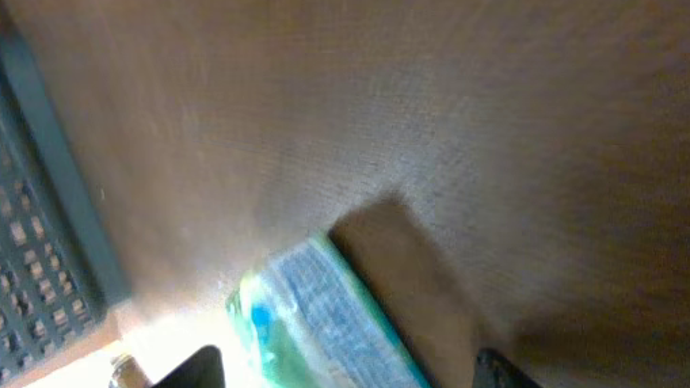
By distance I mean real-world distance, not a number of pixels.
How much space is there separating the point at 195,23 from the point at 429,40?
0.10 metres

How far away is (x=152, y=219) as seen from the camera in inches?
11.83

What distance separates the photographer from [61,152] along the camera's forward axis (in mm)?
468

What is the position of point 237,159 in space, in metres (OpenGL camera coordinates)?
(-0.039, 0.013, -0.161)

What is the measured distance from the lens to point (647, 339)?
0.224ft

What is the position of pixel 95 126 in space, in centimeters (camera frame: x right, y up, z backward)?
(-19.1, 5.1, -33.7)

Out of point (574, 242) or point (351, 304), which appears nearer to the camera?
point (574, 242)

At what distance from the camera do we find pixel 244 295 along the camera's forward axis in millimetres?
123

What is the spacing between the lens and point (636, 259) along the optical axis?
2.57 inches

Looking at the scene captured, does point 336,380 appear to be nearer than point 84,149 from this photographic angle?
Yes

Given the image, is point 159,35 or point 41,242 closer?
point 159,35

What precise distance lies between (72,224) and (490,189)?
1.693ft

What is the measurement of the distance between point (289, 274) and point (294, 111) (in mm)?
45

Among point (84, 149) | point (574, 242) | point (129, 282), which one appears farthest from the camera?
point (129, 282)

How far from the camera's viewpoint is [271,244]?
16.5 centimetres

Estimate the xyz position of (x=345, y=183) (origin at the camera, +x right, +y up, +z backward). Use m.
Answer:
(0.000, 0.003, -0.116)

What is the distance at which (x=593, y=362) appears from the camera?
0.08 metres

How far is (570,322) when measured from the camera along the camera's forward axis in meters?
0.08

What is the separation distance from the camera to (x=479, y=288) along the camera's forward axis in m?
0.09

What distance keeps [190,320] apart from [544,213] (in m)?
0.31

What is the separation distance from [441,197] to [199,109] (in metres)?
0.12

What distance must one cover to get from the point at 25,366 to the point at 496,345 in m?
0.55

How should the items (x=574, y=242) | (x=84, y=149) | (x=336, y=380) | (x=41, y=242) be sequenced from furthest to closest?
(x=41, y=242) > (x=84, y=149) > (x=336, y=380) > (x=574, y=242)
